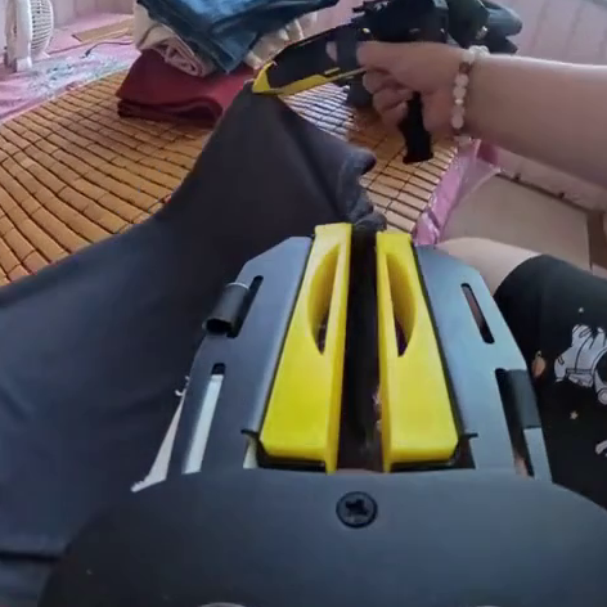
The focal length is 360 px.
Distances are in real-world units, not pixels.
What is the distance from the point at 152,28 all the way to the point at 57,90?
422mm

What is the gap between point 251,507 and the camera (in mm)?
55

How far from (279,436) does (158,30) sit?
0.77 meters

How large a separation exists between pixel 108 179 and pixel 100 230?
4.95 inches

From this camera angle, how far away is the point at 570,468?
214mm

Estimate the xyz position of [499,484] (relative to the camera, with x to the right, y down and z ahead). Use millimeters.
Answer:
(30, 32, 52)

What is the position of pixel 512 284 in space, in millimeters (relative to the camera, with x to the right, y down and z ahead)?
(206, -12, 322)

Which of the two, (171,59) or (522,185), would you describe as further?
(522,185)

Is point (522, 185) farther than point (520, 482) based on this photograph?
Yes

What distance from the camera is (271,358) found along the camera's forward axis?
0.08 metres

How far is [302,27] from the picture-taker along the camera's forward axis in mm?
598

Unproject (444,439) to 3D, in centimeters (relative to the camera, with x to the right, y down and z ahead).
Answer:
(2.6, 2.7, 6.5)

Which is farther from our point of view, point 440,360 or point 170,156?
point 170,156

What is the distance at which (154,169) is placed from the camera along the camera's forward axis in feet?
1.75

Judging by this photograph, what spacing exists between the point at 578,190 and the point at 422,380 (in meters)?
2.00

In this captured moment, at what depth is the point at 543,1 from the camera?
92.1 cm

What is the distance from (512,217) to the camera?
4.672ft

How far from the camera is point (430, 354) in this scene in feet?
0.26

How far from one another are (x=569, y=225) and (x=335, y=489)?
1863 mm

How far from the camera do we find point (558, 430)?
232 millimetres

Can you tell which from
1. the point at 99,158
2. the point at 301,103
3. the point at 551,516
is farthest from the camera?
the point at 301,103

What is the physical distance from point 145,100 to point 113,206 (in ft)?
0.91

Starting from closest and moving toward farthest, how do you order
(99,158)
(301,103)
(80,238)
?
(80,238)
(99,158)
(301,103)
